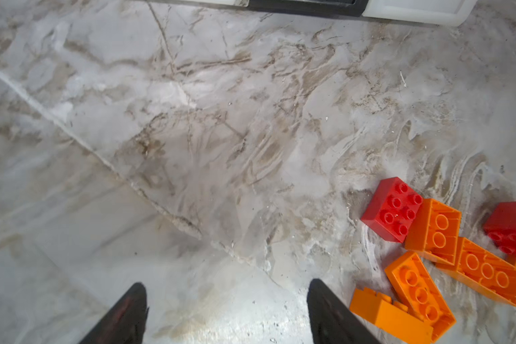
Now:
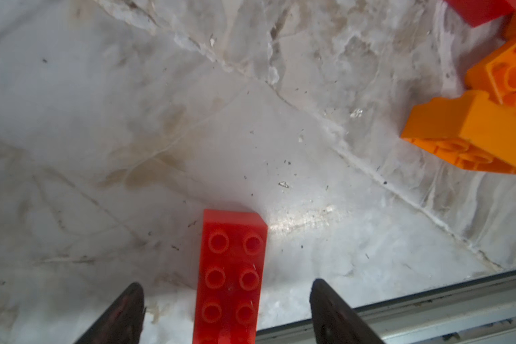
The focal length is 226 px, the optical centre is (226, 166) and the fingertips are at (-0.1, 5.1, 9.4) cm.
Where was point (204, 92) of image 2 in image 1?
[226, 275]
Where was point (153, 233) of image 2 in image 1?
out of view
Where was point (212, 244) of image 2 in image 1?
out of view
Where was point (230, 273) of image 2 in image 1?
out of view
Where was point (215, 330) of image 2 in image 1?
out of view
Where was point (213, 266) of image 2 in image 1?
out of view
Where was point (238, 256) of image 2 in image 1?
out of view
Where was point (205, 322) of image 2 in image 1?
out of view
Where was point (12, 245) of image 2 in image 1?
out of view
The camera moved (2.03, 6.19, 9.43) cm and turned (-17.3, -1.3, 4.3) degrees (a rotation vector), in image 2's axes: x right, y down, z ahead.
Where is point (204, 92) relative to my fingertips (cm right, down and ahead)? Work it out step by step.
Match in image 1: (226, 275)
Lens distortion: small, but non-square pixels can throw off triangulation
Depth: about 11.9 cm
Right of the camera: about -1.1 cm
Down from the camera: about -3.6 cm
From the fingertips = (right, down, depth) - fingertips = (-1.1, -3.6, 11.9) - (-0.1, 5.1, 9.4) = (-1.0, -8.7, 2.5) cm
If I closed now, would that point be between the fingertips? no
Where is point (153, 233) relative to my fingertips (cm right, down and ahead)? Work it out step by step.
Match in image 1: out of view, so can't triangulate
Depth: about 12.4 cm
Right of the camera: about -4.0 cm
Down from the camera: about 3.4 cm
From the fingertips = (right, down, depth) - fingertips = (-4.0, 3.4, 12.4) - (-0.1, 5.1, 9.4) = (-3.9, -1.7, 3.0) cm
If I closed now, would that point be between the fingertips? no
